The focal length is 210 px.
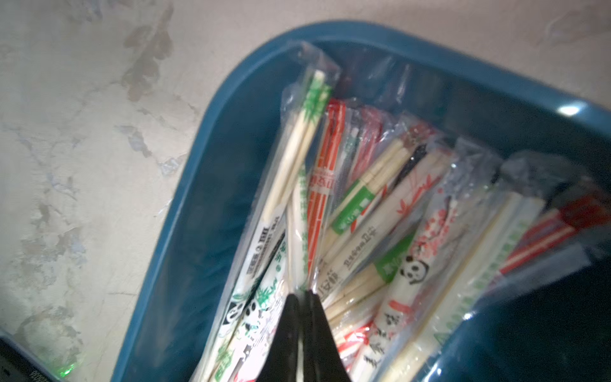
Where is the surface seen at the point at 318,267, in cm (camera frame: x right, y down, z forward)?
(0.9, 4.1, 12.0)

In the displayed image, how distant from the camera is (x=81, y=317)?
21.0 cm

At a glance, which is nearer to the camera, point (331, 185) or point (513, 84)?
point (513, 84)

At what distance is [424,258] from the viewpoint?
0.093 m

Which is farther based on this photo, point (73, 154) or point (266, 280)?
point (73, 154)

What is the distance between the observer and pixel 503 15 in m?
0.106

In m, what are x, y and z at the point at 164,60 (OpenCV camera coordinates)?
(-0.104, -0.092, 0.163)

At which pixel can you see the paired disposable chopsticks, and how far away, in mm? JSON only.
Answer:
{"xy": [363, 212], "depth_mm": 111}

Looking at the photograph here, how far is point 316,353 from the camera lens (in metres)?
0.064

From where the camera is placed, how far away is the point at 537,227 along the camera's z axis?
0.278 feet

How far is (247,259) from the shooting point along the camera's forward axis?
0.111 metres

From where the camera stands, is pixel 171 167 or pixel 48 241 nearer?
pixel 171 167

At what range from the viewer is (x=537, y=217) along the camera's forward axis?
84 mm

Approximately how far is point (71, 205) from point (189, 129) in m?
0.149

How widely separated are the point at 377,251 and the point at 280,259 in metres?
0.053

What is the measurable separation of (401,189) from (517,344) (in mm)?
83

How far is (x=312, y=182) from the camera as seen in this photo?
11.1 cm

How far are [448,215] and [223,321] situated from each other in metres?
0.129
